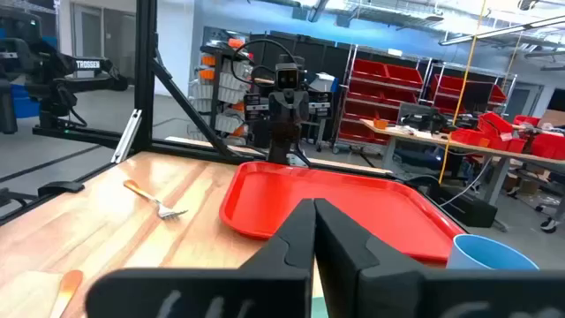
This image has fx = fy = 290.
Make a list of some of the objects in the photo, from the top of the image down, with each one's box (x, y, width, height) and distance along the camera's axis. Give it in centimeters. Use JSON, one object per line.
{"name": "red storage bin", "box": [351, 59, 37, 23], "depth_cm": 405.0}
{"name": "metal shelving rack", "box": [418, 62, 99, 53], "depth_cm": 416.2}
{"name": "red storage bin", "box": [385, 64, 38, 24], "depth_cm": 403.5}
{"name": "red storage bin", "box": [489, 85, 18, 18], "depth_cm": 389.2}
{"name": "red storage bin", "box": [382, 89, 36, 18], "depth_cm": 404.4}
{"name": "red storage bin", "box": [347, 91, 36, 12], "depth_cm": 401.8}
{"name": "red storage bin", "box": [343, 102, 36, 18], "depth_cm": 414.8}
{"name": "red storage bin", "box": [513, 115, 27, 12], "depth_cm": 331.3}
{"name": "wooden workbench", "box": [360, 119, 205, 86], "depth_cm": 294.6}
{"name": "red storage bin", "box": [339, 121, 36, 21], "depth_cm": 447.8}
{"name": "red storage bin", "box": [451, 129, 39, 18], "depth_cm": 249.1}
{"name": "wooden workbench", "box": [0, 153, 263, 165], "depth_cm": 39.9}
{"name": "red plastic tray", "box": [220, 162, 244, 100], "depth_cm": 58.9}
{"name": "fork with wooden handle", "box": [124, 179, 64, 40], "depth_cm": 45.7}
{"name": "wooden utensil handle", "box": [124, 179, 33, 22], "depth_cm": 54.0}
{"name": "fork with wooden handle", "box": [49, 270, 34, 48], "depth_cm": 30.0}

